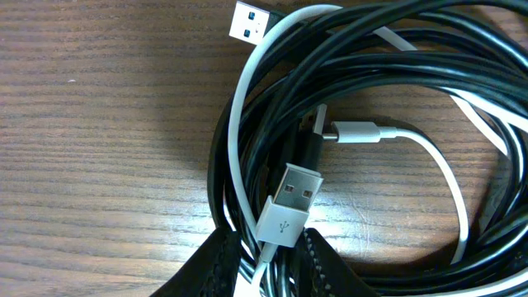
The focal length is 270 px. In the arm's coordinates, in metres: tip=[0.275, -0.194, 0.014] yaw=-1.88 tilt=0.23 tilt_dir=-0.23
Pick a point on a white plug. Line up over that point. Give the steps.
White plug: pixel (287, 202)
Going straight down, the gripper lands at: (263, 243)
Error right in the image ≈ 0.008 m
Error up in the image ≈ 0.019 m
Image right, in the arm's axes = (cos(yaw), sin(yaw)) = (cos(-1.88), sin(-1.88)) = (-0.304, -0.953)
Image up, in the arm's axes = (-sin(yaw), cos(yaw)) = (0.953, -0.304)
Move = error right * image right + error up * image up = 0.008 * (-0.304, -0.953) + 0.019 * (0.953, -0.304) = (0.016, -0.013) m
Goal = tip + move = (0.275, -0.194) + (0.016, -0.013) = (0.291, -0.207) m
Length of the move = sqrt(0.016^2 + (-0.013)^2) = 0.021 m
Already lined up (within 0.02 m)? 0.021 >= 0.02, so no
